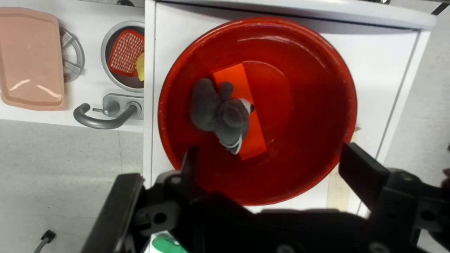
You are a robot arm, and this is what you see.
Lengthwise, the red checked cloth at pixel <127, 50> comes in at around 10.7 cm.
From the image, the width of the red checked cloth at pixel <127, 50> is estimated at 6.1 cm.
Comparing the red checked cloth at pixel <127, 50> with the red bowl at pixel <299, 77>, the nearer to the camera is the red bowl.
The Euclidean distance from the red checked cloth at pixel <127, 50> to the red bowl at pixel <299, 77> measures 49.7 cm.
